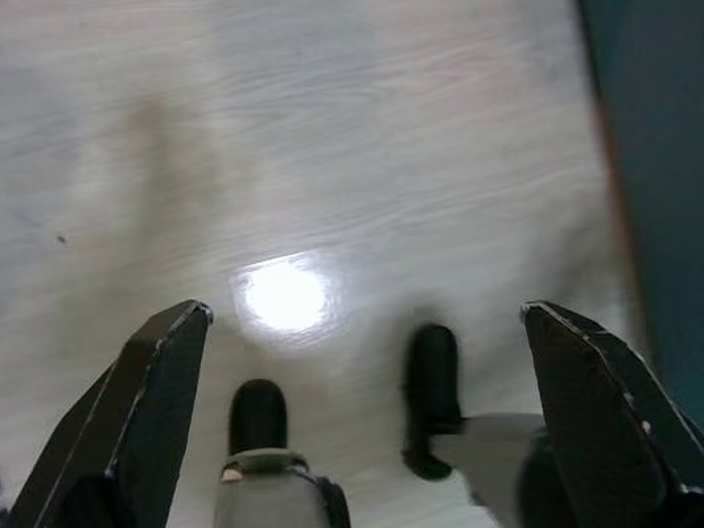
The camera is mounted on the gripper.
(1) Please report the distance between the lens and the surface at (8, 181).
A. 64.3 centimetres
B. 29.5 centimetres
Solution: A.
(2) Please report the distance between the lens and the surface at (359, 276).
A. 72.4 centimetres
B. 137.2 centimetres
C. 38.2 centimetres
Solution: A.
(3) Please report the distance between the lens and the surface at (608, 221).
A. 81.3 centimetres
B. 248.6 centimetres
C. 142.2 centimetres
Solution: A.
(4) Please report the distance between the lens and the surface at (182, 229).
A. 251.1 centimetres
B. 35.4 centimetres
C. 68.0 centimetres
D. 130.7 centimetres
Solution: C.
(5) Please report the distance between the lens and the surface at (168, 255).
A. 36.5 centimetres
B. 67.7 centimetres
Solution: B.
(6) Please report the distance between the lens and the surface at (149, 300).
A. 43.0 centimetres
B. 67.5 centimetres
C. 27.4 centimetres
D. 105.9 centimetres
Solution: B.
